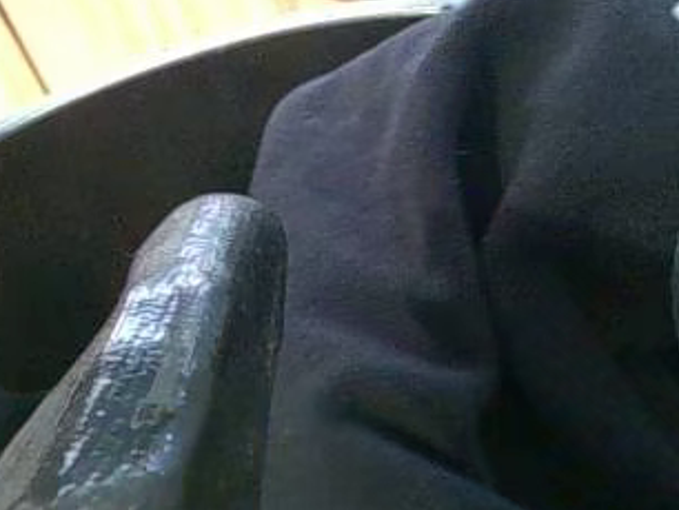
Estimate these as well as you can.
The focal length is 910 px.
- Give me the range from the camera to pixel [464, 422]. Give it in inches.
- around 4.8 inches
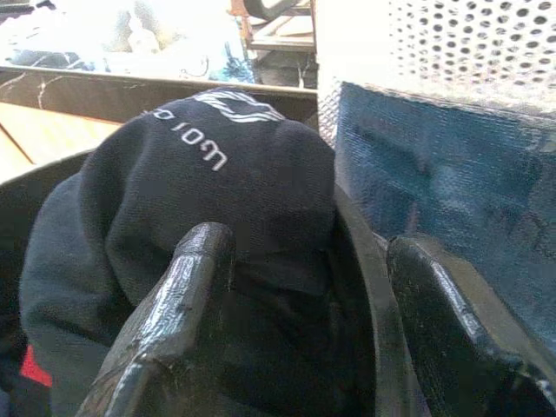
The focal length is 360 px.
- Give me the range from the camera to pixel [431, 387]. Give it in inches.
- around 3.0 inches
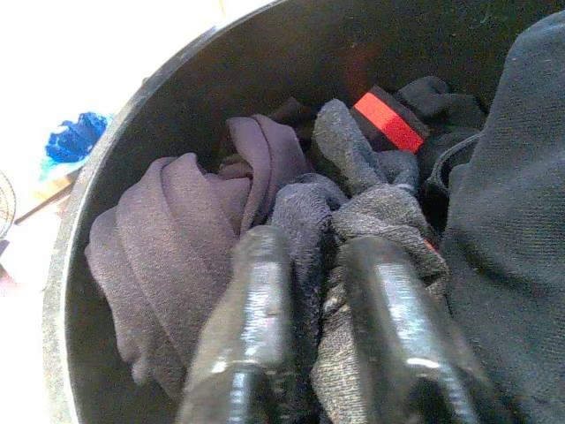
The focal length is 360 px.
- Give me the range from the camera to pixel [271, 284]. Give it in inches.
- around 2.7 inches
